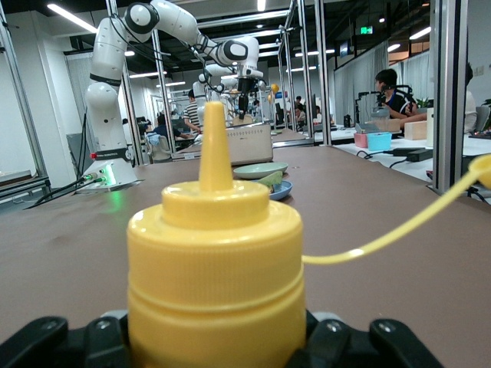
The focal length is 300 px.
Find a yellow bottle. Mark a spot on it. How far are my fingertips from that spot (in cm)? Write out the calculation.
Where the fingertips would meet: pixel (227, 293), depth: about 16.4 cm
Yellow bottle: pixel (216, 276), depth: about 8.1 cm
Ahead = object depth - fingertip depth = 8.1 - 16.4 = -8.3 cm
Right of the fingertips: about 0.2 cm
Down from the fingertips: about -3.5 cm
Total distance = sqrt(ahead^2 + right^2 + down^2) = sqrt((-8.3)^2 + 0.2^2 + (-3.5)^2) = 9.0 cm
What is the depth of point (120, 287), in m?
0.384
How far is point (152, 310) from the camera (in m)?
0.089
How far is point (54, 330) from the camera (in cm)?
9.8
